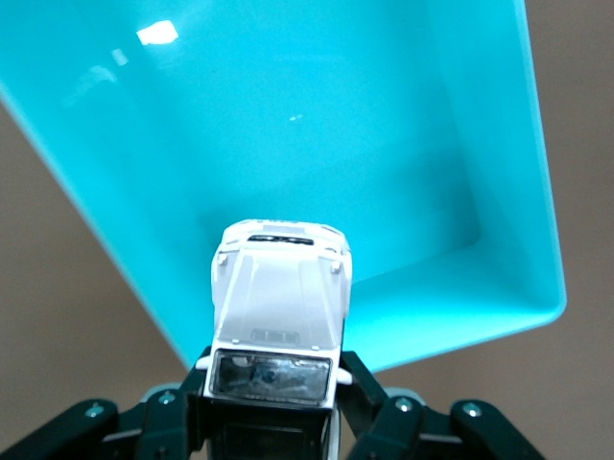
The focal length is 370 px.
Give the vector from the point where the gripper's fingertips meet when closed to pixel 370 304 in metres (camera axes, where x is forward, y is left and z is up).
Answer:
(0.150, -0.063, -0.002)

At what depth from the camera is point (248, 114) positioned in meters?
0.283

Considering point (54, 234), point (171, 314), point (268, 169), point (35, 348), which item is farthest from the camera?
point (35, 348)

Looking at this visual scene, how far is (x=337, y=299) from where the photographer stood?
129 millimetres

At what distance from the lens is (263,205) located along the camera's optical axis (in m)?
0.313

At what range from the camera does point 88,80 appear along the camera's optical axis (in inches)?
9.29

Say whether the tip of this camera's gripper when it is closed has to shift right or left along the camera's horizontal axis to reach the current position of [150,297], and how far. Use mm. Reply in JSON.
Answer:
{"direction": "left", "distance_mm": 92}

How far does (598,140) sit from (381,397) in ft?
0.969

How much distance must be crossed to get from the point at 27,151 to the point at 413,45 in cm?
31.1

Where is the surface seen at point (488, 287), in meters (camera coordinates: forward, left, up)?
(0.281, -0.136, -0.042)

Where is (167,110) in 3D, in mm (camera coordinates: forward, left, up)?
(281, 108, 92)

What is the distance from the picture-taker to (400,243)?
1.076ft

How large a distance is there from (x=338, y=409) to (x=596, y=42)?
306 millimetres

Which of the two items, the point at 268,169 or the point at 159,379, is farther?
the point at 159,379

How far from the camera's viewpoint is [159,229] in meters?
0.264

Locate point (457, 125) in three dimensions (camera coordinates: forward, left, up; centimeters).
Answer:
(28.4, -11.4, 8.2)

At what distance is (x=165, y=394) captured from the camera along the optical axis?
0.117 m

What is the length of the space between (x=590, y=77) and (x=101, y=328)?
1.562 feet

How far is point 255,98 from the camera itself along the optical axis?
10.96 inches

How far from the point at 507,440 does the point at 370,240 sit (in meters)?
0.235

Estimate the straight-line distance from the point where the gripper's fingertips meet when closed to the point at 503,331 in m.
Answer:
0.156

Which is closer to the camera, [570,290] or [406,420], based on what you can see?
[406,420]

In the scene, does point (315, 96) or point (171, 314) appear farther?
point (315, 96)

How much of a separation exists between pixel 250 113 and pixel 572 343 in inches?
14.99

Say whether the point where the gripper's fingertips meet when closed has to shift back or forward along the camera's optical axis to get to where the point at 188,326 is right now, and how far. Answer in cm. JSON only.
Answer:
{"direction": "forward", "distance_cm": 10.3}

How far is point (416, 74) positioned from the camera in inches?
10.66

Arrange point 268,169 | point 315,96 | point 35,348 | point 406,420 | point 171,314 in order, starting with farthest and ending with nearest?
point 35,348
point 268,169
point 315,96
point 171,314
point 406,420
